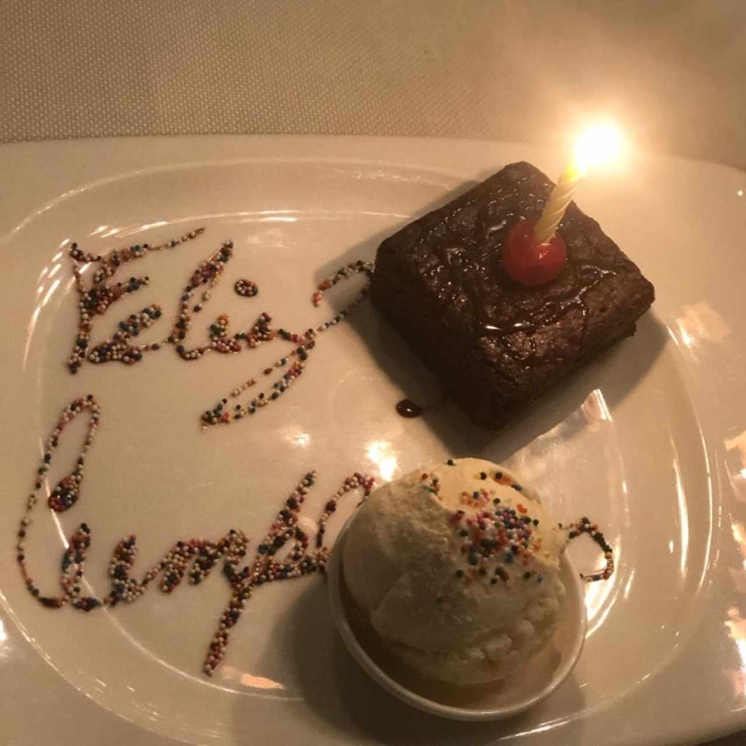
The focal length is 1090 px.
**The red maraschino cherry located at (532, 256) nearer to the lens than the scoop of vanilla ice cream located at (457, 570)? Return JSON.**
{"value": false}

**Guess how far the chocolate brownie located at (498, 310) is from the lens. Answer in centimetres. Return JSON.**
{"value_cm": 33.2}

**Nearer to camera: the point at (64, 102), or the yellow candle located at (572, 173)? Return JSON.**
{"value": "yellow candle located at (572, 173)"}

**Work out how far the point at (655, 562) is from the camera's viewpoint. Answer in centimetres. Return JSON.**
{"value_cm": 33.3}

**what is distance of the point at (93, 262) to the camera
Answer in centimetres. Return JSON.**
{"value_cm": 35.3}

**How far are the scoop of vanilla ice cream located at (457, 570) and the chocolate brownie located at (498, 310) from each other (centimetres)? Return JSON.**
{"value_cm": 9.1}

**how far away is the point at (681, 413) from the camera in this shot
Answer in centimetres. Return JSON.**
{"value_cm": 35.6}

